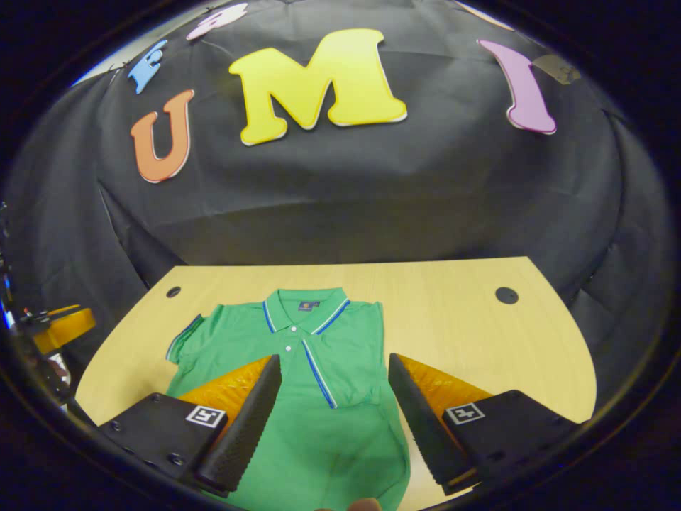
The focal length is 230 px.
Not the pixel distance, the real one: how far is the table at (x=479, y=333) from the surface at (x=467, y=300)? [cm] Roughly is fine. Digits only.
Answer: 9
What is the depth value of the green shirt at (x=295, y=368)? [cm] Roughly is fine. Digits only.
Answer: 30
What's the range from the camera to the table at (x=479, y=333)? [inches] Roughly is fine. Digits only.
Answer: 12
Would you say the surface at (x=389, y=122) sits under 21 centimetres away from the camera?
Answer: no
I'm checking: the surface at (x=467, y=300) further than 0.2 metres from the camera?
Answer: yes
